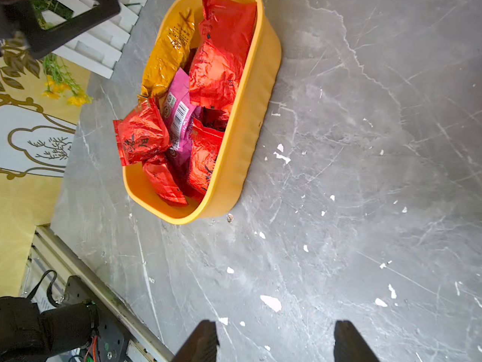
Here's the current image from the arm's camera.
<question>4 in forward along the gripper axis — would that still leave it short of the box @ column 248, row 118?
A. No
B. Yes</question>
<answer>B</answer>
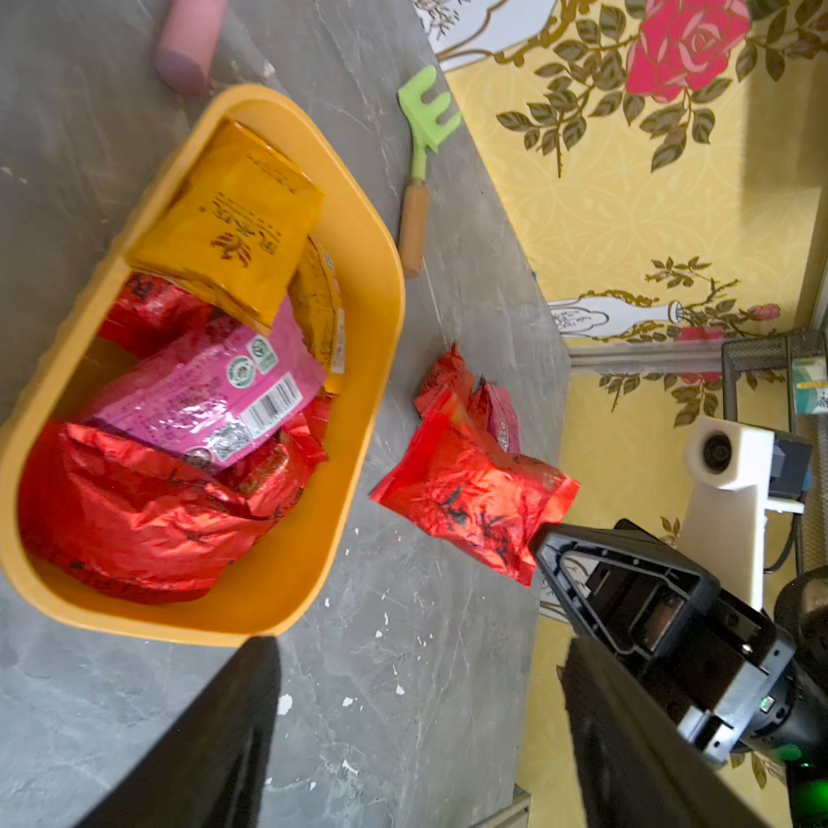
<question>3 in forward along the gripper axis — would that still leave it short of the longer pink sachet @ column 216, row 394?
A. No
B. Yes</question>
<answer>B</answer>
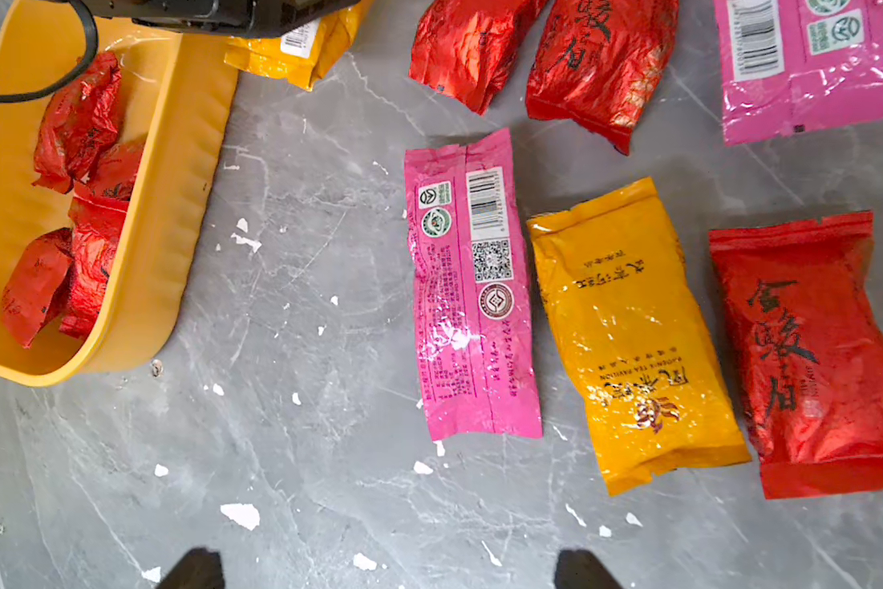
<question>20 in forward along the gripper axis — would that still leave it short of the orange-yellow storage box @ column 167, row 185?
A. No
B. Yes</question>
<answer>A</answer>
